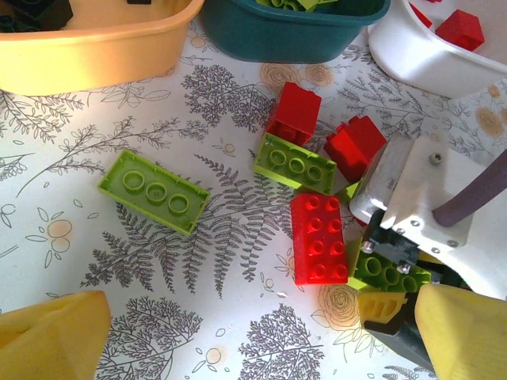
1. Would a gripper entering from the left border of the photo reach the white tub near (409,51) sooner than one entering from the right border?
no
2. Is the pixel column number of the green brick near (146,188) lower than that of the image's centre column?
yes
